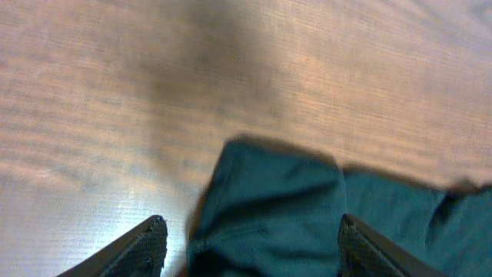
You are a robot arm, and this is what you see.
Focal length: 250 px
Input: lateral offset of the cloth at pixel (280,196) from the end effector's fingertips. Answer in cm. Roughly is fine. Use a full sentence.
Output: Seen from the wrist camera, the cloth at pixel (280,196) is offset from the fingertips by 3cm right.
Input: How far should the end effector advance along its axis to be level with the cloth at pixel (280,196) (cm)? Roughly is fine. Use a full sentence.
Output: In the pointing direction, the distance still to close between the jaws and the cloth at pixel (280,196) is 10cm.
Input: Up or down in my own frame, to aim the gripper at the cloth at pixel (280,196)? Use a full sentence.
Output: In the tool frame, the vertical direction toward the cloth at pixel (280,196) is down.
